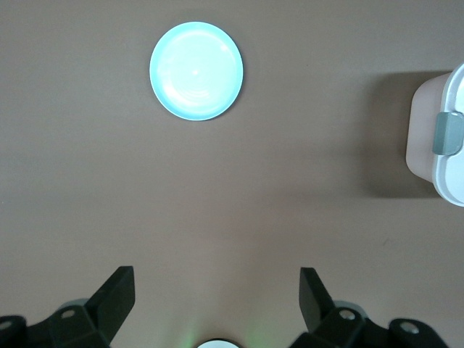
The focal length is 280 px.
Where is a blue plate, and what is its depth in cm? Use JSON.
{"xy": [196, 63], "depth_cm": 56.0}
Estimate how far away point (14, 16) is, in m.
0.563
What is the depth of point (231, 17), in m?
0.543
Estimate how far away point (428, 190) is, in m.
0.594
